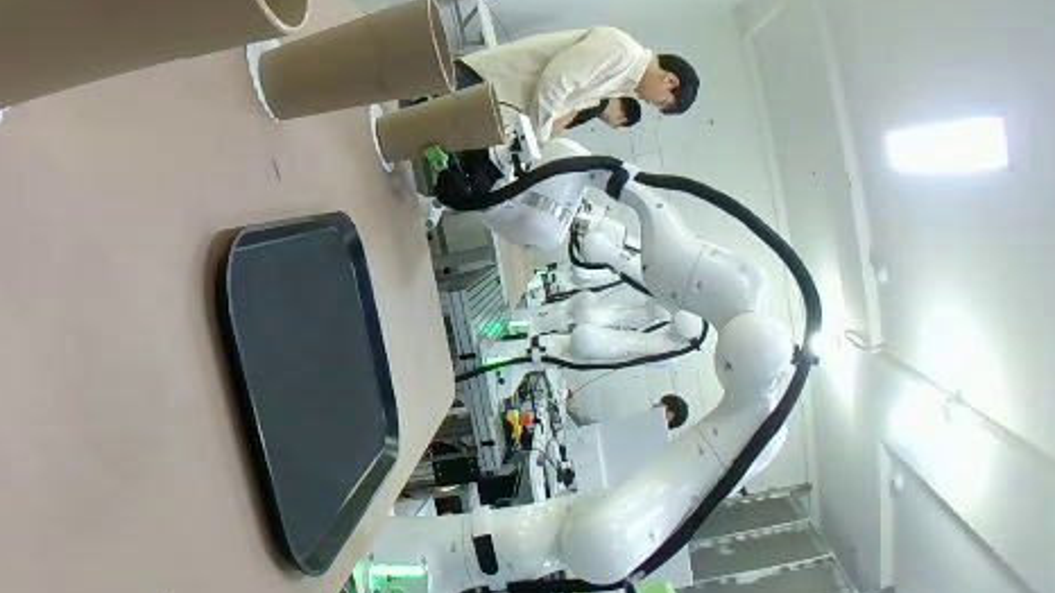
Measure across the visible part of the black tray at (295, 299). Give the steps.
Actual size ≈ 27.3 cm
Edge pixels: (278, 225), (347, 537)
Apparent size = sqrt((347 - 278)^2 + (537 - 225)^2) = 320 px
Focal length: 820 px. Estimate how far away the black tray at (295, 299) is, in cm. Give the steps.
Depth = focal length * actual size / apparent size = 820 * 27.3 / 320 = 70.0 cm
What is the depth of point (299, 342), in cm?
68.7
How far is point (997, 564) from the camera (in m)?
2.697
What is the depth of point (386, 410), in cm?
90.2
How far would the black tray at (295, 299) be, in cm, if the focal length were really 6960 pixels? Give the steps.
Depth = focal length * actual size / apparent size = 6960 * 27.3 / 320 = 593.8 cm
